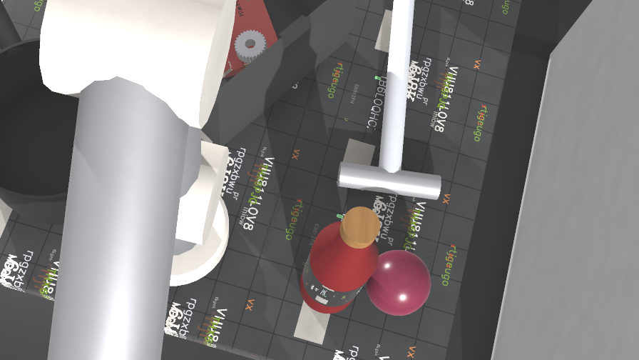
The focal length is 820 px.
What's the z-distance of the gear at column 248, row 41 from the camera?
87.3 cm.

Checking: how far is the bottle at column 341, row 261 from my camera right now?
69.5 cm.

The hammer at column 394, row 124 is how far from the camera?
Looks like 90.3 cm.

Next, the distance between point column 53, row 228 and the gear at column 248, row 41.
Best guess: 28.2 cm.

which of the ball at column 399, row 283 and point column 394, row 67 does the camera see from farther away
The farther one is point column 394, row 67.

Work out how far the bottle at column 341, row 261 is from point column 4, row 11.
Just about 42.9 cm.

Which is at less depth: point column 612, row 236 or point column 240, row 94?
point column 240, row 94

